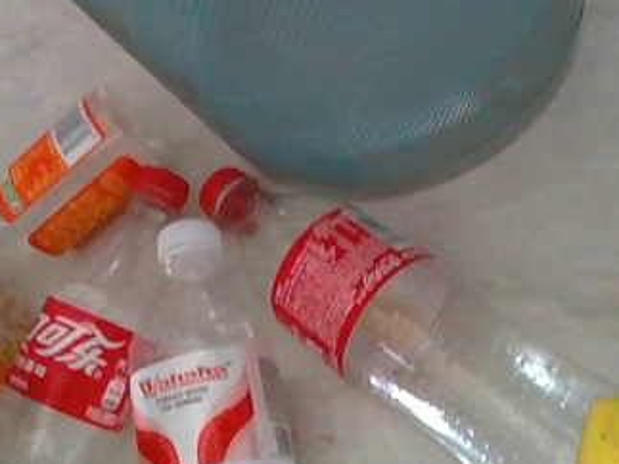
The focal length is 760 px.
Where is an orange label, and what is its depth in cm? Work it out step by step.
Position in the image: (106, 192)
Edges: (41, 250), (139, 166)
Size in pixels = sqrt((139 - 41)^2 + (250 - 166)^2) = 129 px
Real size ≈ 7.4 cm
Distance = focal length * real size / size in pixels = 760 * 7.4 / 129 = 43.6 cm
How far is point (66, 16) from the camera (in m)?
0.55
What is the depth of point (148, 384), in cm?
31.5
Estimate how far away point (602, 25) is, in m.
0.37
